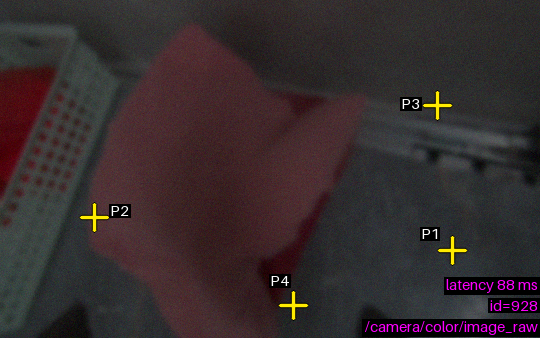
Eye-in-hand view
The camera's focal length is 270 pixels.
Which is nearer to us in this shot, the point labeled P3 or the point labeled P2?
The point labeled P2.
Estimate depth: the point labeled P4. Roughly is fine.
231 mm.
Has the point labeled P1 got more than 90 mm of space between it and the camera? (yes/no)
Yes.
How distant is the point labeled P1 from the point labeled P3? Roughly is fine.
125 mm.
